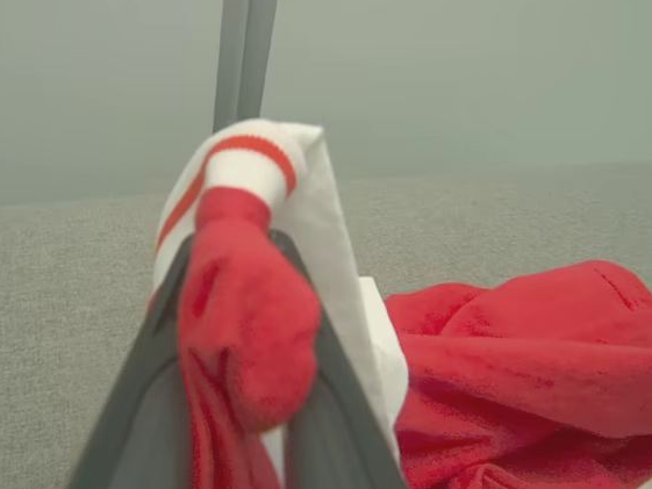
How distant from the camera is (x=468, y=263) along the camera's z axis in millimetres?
401

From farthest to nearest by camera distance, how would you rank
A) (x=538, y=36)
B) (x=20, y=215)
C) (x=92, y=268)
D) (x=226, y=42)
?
1. (x=538, y=36)
2. (x=226, y=42)
3. (x=20, y=215)
4. (x=92, y=268)

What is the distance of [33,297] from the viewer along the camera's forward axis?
29.0 centimetres

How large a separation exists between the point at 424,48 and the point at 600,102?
361 millimetres

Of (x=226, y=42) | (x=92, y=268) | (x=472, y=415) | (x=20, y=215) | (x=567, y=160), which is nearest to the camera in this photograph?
(x=472, y=415)

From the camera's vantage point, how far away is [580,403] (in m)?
0.230

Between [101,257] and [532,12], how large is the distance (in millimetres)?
717

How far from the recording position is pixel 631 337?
254 mm

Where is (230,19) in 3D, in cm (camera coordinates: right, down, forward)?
(-10.8, -25.9, 63.1)

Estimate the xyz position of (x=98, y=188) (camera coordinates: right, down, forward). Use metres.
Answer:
(-0.285, -0.070, 0.676)

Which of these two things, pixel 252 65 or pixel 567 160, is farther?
pixel 567 160

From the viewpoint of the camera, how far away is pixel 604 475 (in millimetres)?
260

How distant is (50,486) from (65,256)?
0.151 meters

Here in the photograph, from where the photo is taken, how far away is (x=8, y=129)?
585 millimetres

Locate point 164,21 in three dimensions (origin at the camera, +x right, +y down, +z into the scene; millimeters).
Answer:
(-176, -247, 594)

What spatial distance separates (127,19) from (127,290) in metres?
0.392

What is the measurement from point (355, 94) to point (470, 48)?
0.562ft

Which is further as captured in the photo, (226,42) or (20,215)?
(226,42)

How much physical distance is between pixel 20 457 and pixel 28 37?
1.579 feet

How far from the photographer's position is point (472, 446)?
0.749ft

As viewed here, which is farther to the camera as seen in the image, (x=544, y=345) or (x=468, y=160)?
(x=468, y=160)

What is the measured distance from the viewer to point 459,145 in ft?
2.986

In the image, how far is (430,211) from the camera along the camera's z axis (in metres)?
0.460
